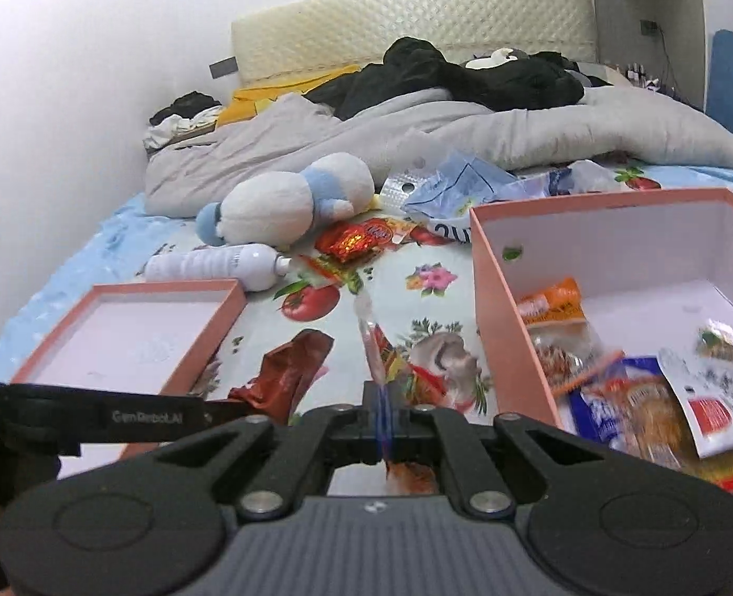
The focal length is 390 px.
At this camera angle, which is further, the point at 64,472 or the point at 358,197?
the point at 358,197

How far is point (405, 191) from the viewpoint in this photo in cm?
57.3

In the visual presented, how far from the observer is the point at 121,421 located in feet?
0.41

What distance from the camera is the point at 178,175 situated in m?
0.88

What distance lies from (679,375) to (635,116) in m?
0.64

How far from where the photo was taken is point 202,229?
0.52 meters

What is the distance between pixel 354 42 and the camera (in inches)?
62.61

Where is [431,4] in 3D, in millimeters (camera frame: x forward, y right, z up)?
(1439, 295, 1377)

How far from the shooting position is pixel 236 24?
157.4cm

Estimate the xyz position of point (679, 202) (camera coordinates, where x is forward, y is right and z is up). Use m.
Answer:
(0.288, 0.312, 0.096)

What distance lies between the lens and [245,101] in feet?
5.32

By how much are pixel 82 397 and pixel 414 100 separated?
81.6 centimetres

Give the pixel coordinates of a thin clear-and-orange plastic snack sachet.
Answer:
[374, 340]

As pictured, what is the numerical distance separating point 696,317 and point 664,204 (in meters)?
0.12

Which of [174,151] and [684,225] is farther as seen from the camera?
[174,151]

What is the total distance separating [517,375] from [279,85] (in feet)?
6.08

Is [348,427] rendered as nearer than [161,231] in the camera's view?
Yes

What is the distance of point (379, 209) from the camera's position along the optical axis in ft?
1.92
